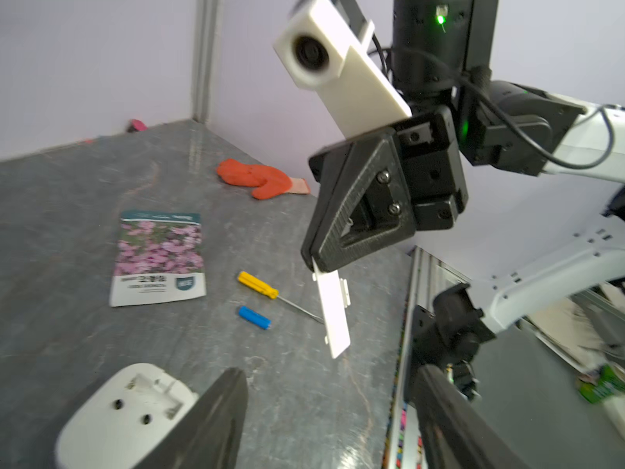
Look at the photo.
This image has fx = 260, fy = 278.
pixel (406,415) depth value = 38.4 cm
pixel (111,44) depth value = 52.8 cm
pixel (56,129) depth value = 51.1 cm
pixel (481,119) depth value = 18.4 cm
pixel (388,122) depth value = 15.1 cm
